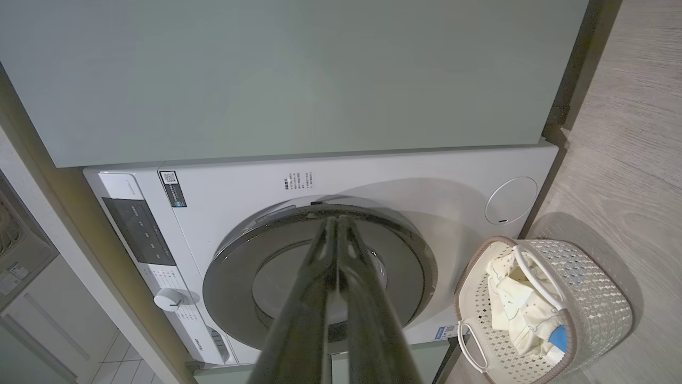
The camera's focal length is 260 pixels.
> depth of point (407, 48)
34.4 cm
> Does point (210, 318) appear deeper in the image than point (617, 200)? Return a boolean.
True
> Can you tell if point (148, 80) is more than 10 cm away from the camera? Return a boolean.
True
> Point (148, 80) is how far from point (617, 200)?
70.2 cm
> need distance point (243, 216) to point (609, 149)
61.1 cm
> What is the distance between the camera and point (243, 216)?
44.6 cm
